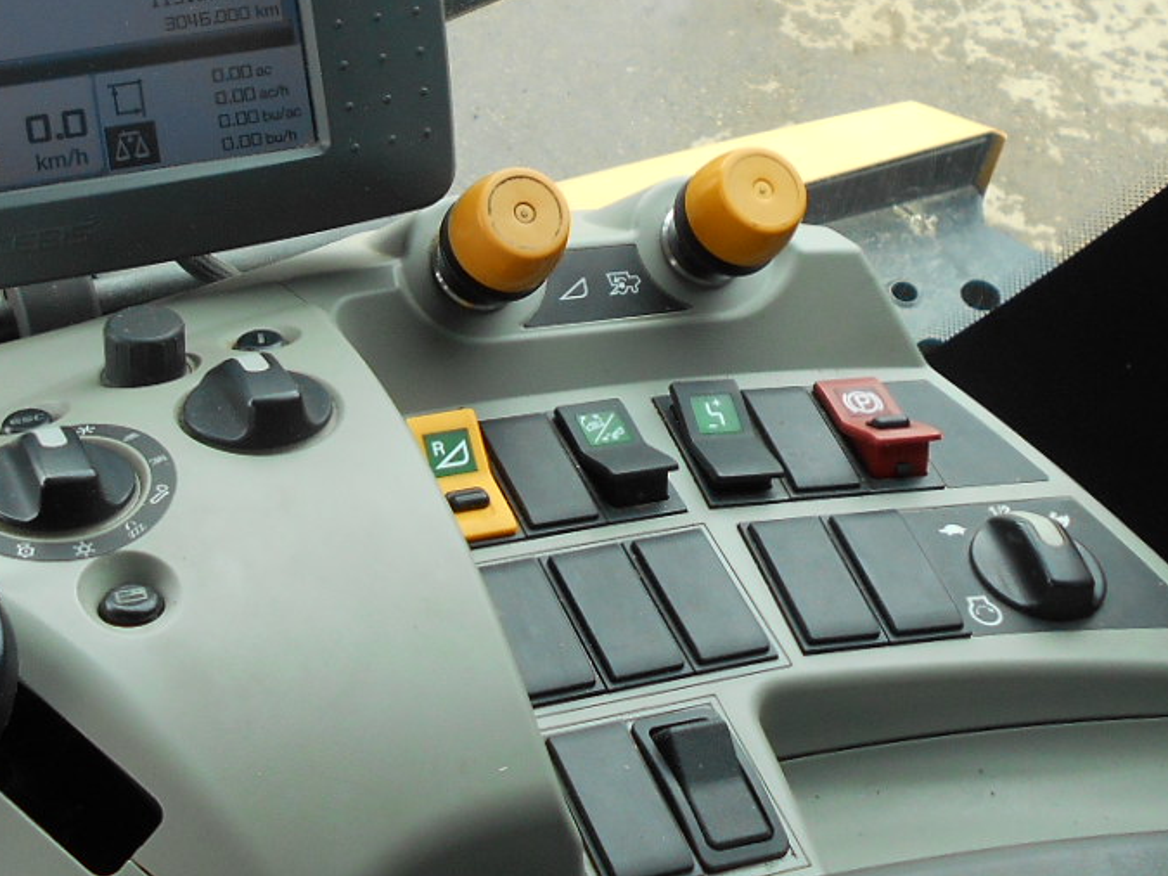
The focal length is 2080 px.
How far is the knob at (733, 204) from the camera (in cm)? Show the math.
Endpoints: (674, 211), (806, 211)
Actual size ≈ 3.9 cm
Size in the image = 806 − 674 = 132 px
Distance = focal length × actual size ÷ size in the image = 2080 × 3.9 ÷ 132 = 61.5 cm
